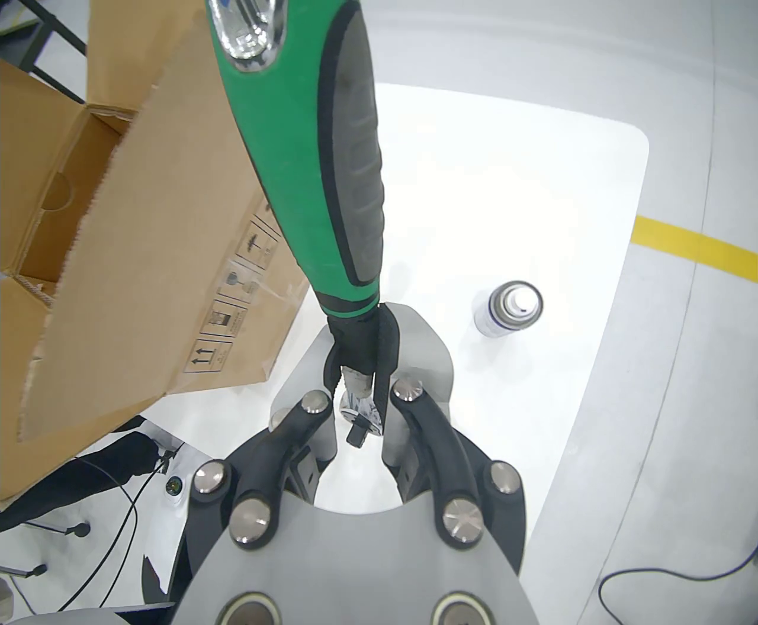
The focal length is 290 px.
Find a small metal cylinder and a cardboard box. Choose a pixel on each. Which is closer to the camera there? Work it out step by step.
Small metal cylinder: at (514, 305), depth ≈ 23.6 cm
Cardboard box: at (180, 287), depth ≈ 20.1 cm
Compare the depths: 20.1 < 23.6
Closer: cardboard box
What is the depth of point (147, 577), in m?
0.686
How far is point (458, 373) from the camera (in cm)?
34.0
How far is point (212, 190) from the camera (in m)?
0.192
